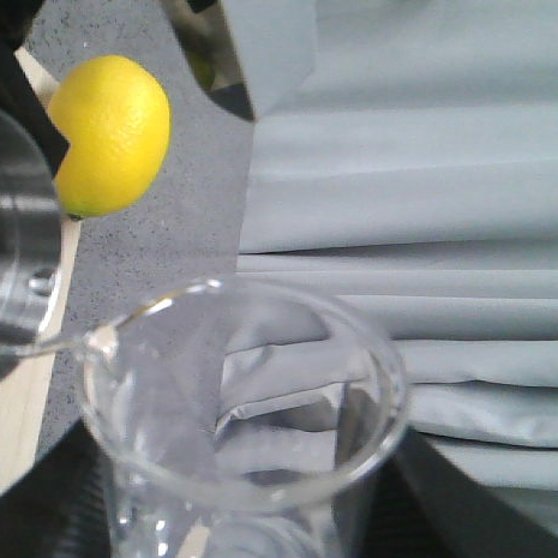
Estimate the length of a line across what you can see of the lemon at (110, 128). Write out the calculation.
Real span ≈ 7.6 cm
Edges: (102, 57), (121, 209)
Span in the image = sqrt((121 - 102)^2 + (209 - 57)^2) = 153 px
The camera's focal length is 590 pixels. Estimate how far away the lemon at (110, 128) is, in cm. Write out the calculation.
Distance from the camera = focal length * real span / span in the image = 590 * 7.6 / 153 = 29.3 cm
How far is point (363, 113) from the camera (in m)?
0.734
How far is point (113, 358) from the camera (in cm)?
10.6
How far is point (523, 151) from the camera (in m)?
0.655
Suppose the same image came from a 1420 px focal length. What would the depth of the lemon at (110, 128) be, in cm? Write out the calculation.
Distance from the camera = focal length * real span / span in the image = 1420 * 7.6 / 153 = 70.5 cm
